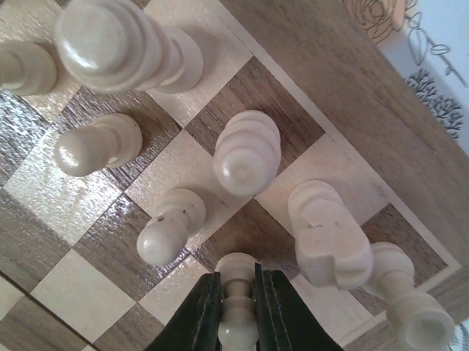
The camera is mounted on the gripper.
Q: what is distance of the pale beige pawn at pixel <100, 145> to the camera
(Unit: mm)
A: 77 mm
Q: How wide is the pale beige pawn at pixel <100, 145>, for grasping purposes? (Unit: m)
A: 0.011 m
